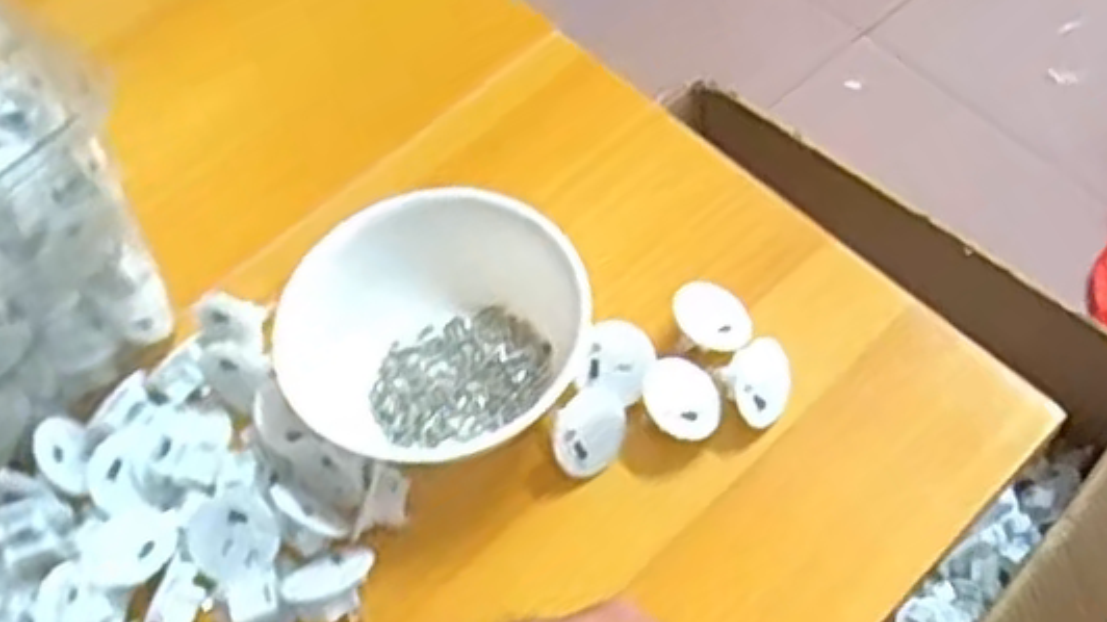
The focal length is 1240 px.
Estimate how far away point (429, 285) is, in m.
0.47
